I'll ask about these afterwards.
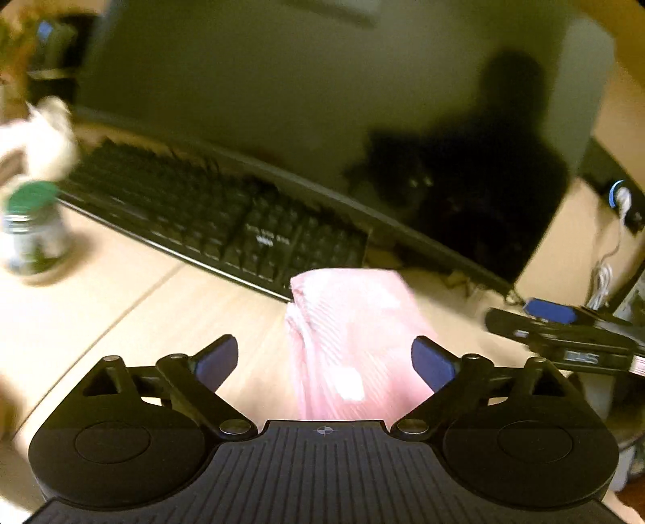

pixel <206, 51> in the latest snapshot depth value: 269 mm.
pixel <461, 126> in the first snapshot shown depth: 265 mm.
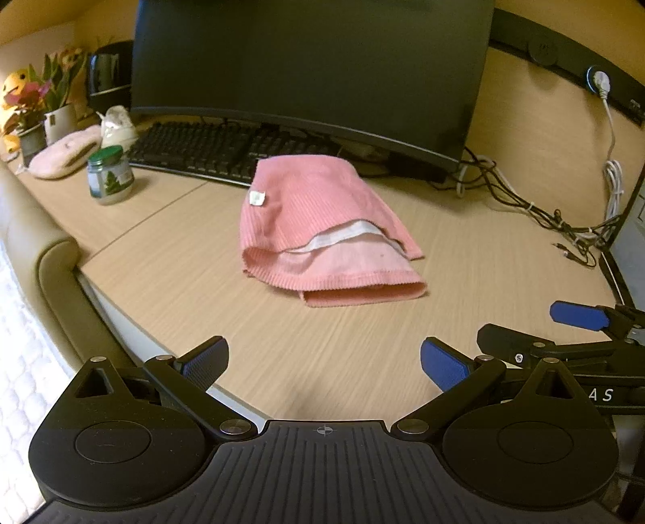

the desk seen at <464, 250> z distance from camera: 385 mm.
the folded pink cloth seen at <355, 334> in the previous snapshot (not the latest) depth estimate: 213 mm.
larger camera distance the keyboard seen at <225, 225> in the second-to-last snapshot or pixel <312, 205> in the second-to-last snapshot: Pixel <312, 205> in the second-to-last snapshot.
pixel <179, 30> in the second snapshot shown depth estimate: 400 mm.
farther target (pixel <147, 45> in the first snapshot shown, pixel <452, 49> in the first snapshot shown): Pixel <147, 45> in the first snapshot shown.
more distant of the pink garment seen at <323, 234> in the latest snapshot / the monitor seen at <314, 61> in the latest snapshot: The monitor.
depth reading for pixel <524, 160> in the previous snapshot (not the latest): 263 mm.
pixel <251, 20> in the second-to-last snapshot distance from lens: 248 mm.
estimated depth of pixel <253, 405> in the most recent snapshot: 208 mm.
